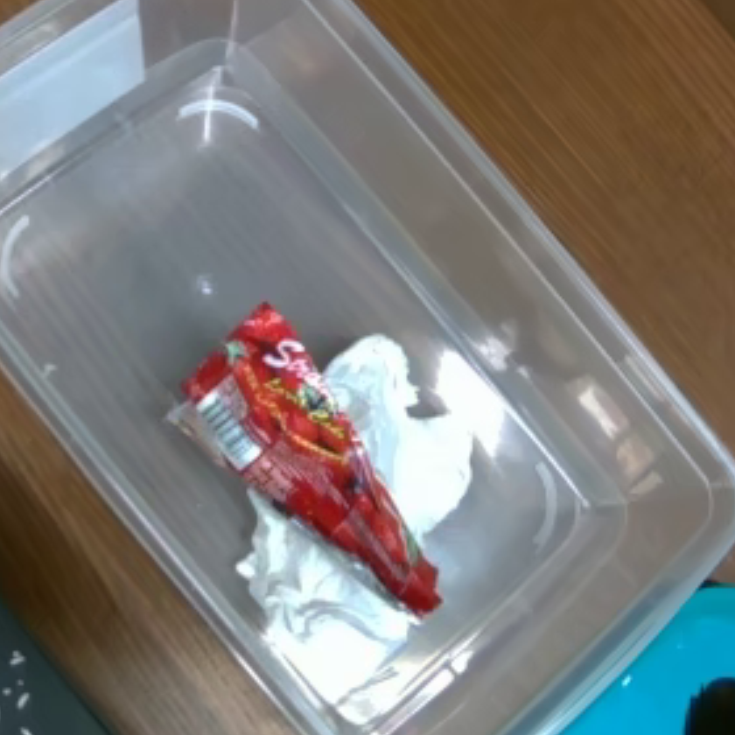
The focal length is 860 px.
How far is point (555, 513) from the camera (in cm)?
41.8
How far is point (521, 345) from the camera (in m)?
0.396
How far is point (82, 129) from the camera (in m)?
0.392
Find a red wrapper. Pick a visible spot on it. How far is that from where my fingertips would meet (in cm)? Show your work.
Where the fingertips would meet: at (277, 714), depth ~ 9.5 cm
Red wrapper: at (261, 413), depth ~ 33.7 cm
Forward = object depth - fingertip depth = 33.7 - 9.5 = 24.2 cm
Right of the fingertips ~ -0.9 cm
Down from the fingertips ~ -3.3 cm
Straight-line distance = sqrt(forward**2 + right**2 + down**2) = sqrt(24.2**2 + (-0.9)**2 + (-3.3)**2) = 24.4 cm
